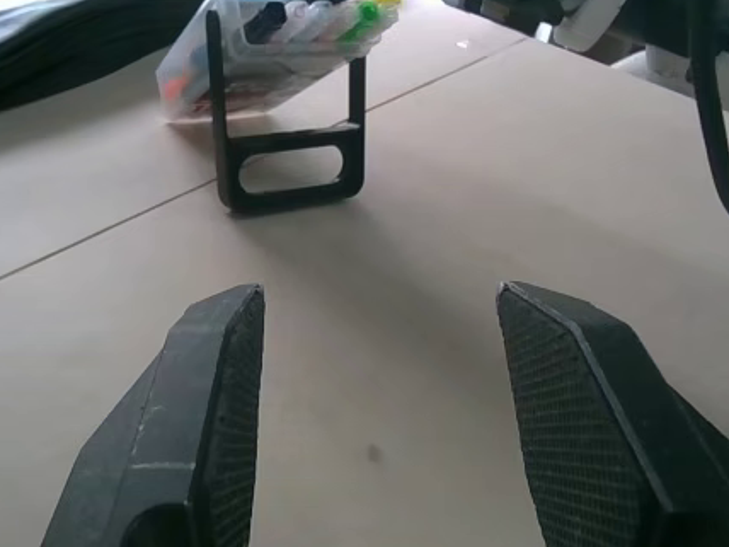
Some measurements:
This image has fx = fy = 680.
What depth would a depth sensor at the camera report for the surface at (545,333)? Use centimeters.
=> 8.6 cm.
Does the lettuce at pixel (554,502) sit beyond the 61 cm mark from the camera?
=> I'd need a view that shows the lettuce, and this one doesn't.
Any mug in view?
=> No.
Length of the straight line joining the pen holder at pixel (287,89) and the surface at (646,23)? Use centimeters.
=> 17.7 cm.
